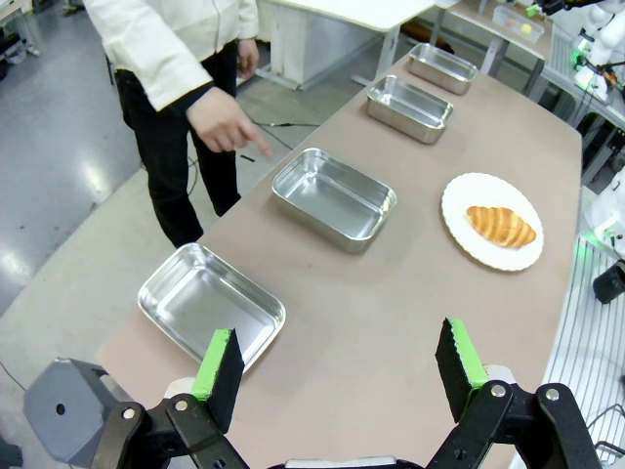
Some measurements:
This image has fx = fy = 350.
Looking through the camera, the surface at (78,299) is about 1.378 m away.
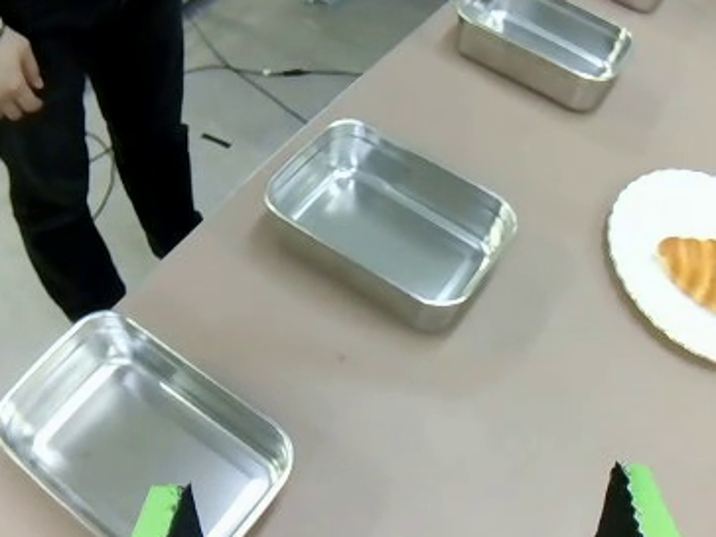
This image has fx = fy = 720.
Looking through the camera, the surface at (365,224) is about 0.618 m away.
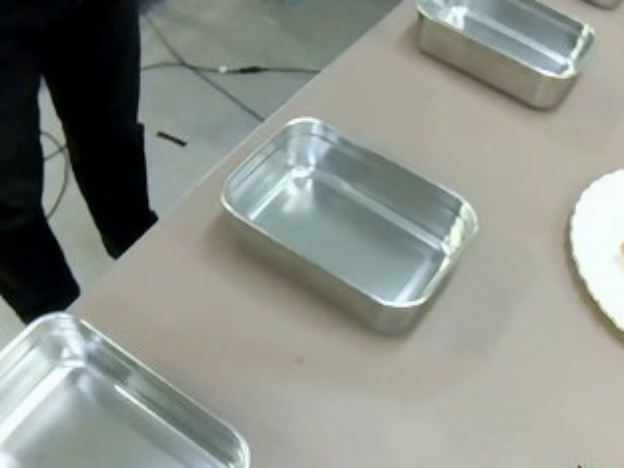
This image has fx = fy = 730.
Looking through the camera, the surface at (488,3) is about 0.809 m away.
